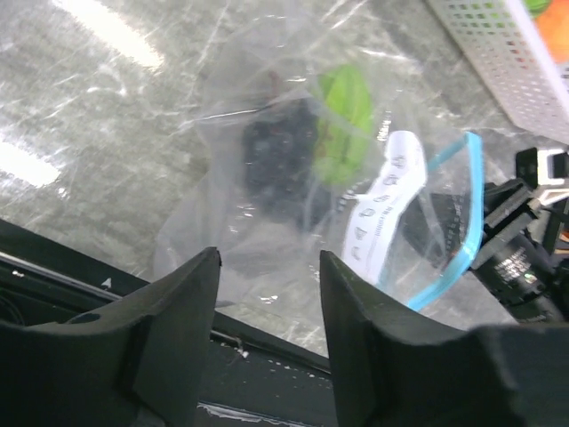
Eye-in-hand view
Image question: is the white basket at column 494, row 31 up or down from the green fruit at column 344, row 132?
Answer:
up
What lateral direction should the gripper take to approach the white basket at column 494, row 31?
Answer:
right
Sideways direction to move the gripper away from the green fruit at column 344, row 132?
Answer:
left
